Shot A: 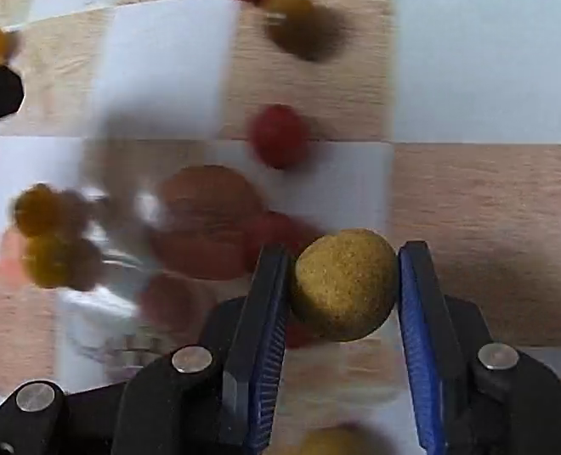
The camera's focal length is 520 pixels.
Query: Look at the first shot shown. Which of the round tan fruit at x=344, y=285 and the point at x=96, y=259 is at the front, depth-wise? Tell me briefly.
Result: The round tan fruit at x=344, y=285, I think.
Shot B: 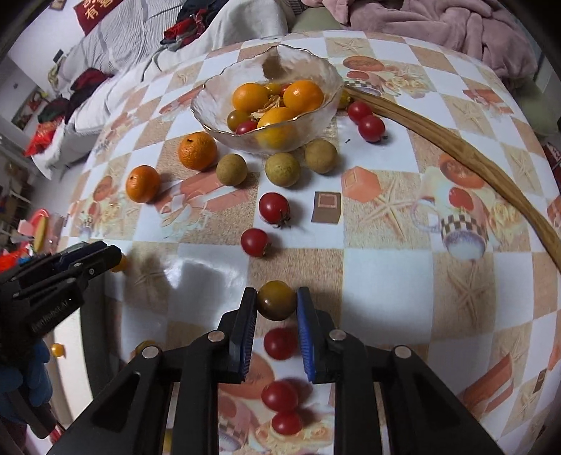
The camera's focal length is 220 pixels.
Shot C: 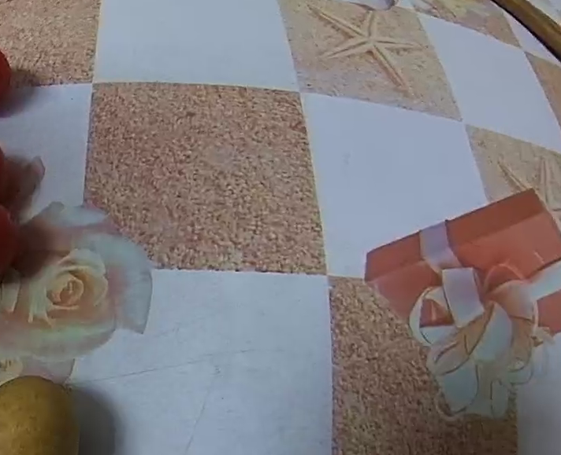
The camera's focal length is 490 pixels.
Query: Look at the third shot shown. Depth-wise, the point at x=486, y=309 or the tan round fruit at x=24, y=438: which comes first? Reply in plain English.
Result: The tan round fruit at x=24, y=438, by the look of it.
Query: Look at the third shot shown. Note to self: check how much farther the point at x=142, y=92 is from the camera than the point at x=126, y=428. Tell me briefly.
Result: Around 0.042 metres, I think.
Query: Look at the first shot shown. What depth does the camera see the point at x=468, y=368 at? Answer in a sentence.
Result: It's about 0.076 metres away.
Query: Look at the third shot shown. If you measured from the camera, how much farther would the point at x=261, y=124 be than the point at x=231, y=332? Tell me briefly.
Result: 0.030 metres.
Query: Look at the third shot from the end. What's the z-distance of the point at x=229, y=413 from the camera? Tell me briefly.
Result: About 0.074 metres from the camera.
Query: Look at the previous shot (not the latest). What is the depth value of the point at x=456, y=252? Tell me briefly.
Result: Depth: 0.122 metres.
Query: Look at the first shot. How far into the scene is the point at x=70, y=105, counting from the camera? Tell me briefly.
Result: Around 0.224 metres.
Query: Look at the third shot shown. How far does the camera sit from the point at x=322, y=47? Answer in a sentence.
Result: Its depth is about 0.174 metres.
